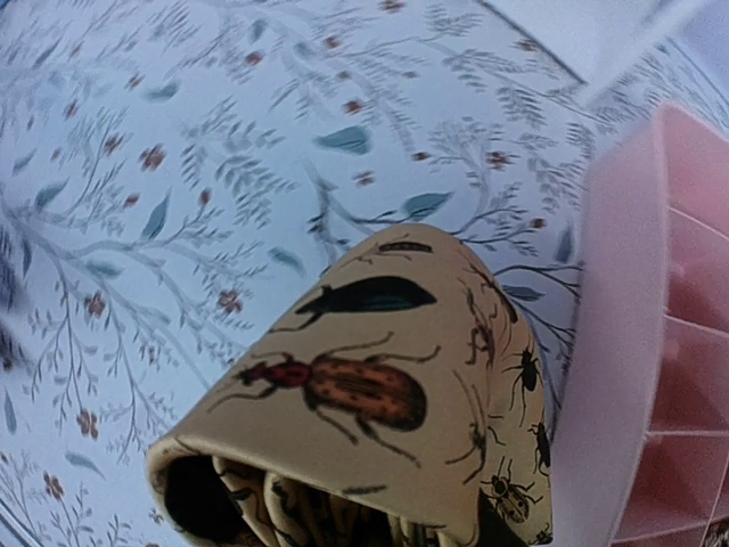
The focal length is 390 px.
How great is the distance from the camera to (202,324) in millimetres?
199

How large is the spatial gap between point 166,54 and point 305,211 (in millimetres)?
161

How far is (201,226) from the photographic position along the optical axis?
20.7cm

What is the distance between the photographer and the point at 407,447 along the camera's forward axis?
0.064 meters

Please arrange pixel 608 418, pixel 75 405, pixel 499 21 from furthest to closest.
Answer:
pixel 499 21 → pixel 75 405 → pixel 608 418

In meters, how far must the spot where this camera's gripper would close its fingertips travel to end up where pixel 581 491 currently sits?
0.146

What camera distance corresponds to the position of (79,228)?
0.650 feet

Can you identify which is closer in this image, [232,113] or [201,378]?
[201,378]

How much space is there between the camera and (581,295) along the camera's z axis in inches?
8.67

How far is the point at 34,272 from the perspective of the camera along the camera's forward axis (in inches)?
7.49

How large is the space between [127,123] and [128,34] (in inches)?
3.45

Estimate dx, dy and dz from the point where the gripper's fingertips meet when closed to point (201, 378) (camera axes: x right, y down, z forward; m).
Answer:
(-0.092, 0.007, 0.101)

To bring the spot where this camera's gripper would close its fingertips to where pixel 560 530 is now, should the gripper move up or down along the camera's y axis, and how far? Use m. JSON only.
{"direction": "down", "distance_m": 0.092}

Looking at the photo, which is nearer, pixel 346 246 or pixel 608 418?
pixel 608 418

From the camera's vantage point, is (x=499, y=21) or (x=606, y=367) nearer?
(x=606, y=367)

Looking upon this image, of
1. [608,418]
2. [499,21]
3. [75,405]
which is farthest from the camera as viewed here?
[499,21]

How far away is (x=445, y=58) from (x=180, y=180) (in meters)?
0.193

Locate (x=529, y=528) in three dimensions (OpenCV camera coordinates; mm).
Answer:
(58, 92, 109)

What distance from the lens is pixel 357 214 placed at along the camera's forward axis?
0.711 feet

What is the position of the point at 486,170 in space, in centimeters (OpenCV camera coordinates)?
(7.5, -6.3, 22.9)

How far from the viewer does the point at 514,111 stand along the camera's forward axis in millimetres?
239

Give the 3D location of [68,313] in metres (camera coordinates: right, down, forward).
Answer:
(-0.183, 0.026, 0.190)

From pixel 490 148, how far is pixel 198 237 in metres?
0.186

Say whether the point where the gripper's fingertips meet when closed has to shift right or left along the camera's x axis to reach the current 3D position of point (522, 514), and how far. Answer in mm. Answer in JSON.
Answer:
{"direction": "right", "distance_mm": 53}

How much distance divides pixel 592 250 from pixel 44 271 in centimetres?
34.9

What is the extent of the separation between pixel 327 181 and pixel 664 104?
200 millimetres

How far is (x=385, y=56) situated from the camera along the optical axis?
235 mm
